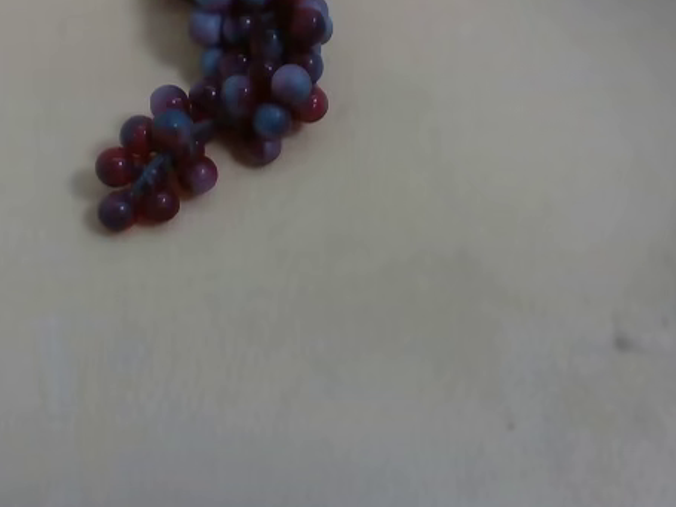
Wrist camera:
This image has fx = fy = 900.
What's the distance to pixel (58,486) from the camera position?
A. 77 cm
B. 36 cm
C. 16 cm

B.

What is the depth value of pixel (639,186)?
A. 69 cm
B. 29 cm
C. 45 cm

C.

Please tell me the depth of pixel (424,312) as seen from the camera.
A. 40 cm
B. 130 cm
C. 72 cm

A.

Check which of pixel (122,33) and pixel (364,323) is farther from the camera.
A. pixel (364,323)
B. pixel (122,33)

B.

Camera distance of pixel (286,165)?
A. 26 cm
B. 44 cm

B.

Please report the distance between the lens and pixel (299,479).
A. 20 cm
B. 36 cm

B.

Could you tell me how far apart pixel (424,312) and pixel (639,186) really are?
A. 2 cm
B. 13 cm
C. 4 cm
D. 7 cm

B.

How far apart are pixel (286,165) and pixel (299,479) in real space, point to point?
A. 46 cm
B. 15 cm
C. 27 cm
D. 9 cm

B.

